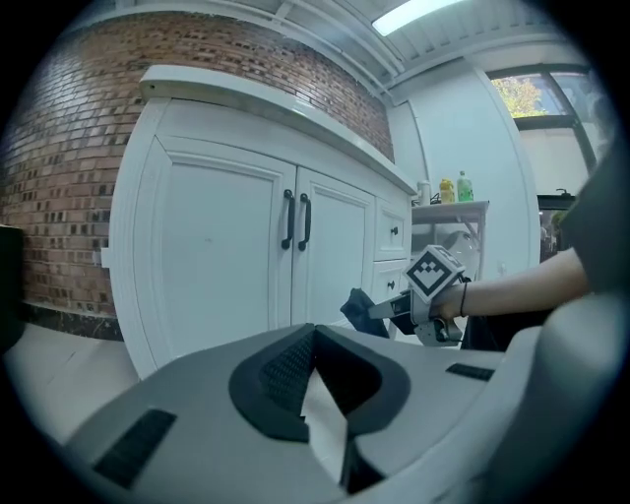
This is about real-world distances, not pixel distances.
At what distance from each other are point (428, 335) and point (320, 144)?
47.2 centimetres

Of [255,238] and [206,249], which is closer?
[206,249]

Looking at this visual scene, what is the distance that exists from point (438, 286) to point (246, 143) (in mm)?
416

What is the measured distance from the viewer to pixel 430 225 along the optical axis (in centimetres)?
121.4

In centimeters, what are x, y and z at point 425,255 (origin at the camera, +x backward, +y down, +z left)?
(-20.2, 0.9, -17.7)

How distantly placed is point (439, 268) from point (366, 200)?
1.082 ft

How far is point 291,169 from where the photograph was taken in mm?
303

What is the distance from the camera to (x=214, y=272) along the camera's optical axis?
9.13 inches

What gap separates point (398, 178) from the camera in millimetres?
526

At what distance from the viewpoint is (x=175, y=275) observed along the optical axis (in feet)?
0.637

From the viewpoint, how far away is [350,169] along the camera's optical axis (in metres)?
0.406

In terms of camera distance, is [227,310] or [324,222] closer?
[227,310]

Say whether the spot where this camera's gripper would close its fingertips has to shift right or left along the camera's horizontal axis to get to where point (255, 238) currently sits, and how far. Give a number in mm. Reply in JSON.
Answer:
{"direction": "left", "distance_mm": 118}

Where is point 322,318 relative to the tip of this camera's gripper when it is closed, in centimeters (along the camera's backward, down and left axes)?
(-26.6, 13.0, -1.7)

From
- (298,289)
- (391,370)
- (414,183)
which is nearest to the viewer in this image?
(391,370)

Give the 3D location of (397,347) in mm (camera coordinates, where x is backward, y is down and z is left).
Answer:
(-67, 54, -46)

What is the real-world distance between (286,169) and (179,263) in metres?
0.275

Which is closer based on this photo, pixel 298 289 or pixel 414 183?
pixel 298 289

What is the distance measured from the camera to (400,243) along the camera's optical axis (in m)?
0.608

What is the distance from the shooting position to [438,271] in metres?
0.181

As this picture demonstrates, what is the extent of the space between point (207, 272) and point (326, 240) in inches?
10.52

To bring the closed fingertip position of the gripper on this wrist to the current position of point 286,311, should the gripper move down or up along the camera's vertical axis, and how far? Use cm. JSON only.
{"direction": "down", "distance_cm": 8.4}

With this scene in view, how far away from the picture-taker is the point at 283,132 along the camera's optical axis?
281 mm

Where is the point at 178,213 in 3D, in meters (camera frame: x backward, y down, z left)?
(-0.193, -0.061, 0.222)

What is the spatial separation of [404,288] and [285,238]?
0.666m

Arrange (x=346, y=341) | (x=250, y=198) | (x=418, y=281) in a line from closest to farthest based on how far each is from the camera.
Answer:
(x=346, y=341) < (x=418, y=281) < (x=250, y=198)

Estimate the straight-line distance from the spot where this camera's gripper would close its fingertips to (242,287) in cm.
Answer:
20.8
